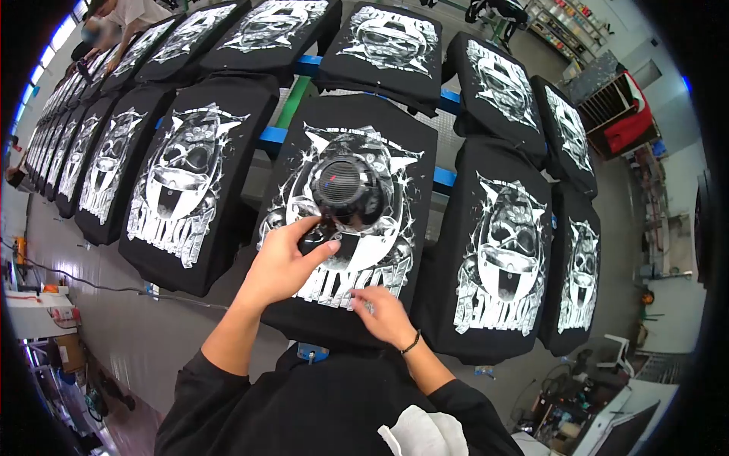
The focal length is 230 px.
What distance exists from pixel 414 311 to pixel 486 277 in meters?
0.221

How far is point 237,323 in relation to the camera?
242 millimetres

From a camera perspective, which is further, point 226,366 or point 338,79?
point 338,79

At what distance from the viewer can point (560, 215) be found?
0.679m

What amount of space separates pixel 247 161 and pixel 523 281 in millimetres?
894

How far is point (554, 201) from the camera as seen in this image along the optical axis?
2.318ft

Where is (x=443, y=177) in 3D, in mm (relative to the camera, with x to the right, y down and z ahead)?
(259, -153, 659)

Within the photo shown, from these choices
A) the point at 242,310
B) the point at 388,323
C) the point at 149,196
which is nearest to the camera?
the point at 242,310

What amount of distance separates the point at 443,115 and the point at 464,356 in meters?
1.697

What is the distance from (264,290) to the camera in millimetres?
240

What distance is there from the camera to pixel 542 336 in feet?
1.946

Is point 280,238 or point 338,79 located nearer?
point 280,238

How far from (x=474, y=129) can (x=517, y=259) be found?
44.4cm

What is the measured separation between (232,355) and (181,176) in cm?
53.1

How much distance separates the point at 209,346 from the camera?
0.250 metres

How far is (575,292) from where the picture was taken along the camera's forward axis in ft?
1.956

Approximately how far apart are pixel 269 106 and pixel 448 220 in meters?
0.620

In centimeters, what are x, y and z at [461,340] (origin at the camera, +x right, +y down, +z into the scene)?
(27.8, 30.0, 53.5)

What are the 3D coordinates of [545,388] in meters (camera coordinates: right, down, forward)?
(1.901, 1.618, 1.342)

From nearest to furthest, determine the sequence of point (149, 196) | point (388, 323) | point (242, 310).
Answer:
point (242, 310)
point (388, 323)
point (149, 196)

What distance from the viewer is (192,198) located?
50.8cm

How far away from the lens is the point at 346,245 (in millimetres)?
539
